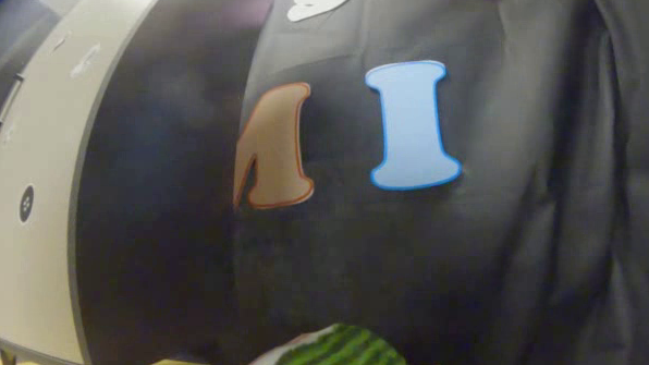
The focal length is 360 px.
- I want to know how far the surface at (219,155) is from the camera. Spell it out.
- five hundred thirty-five millimetres
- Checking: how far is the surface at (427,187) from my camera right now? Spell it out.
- six hundred thirty-six millimetres
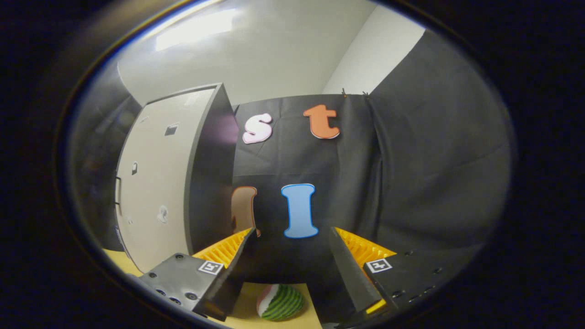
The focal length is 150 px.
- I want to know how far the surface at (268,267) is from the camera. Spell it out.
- six hundred nineteen millimetres
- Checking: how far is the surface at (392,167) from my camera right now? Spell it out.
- six hundred twenty-three millimetres
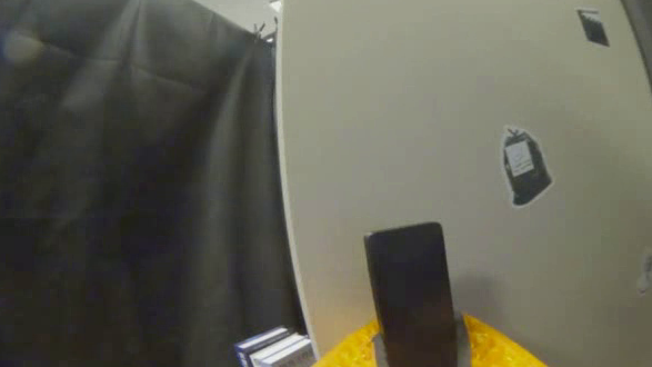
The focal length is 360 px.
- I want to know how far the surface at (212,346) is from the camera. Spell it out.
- eight hundred twenty-nine millimetres
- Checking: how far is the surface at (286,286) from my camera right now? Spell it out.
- one thousand seventy-three millimetres
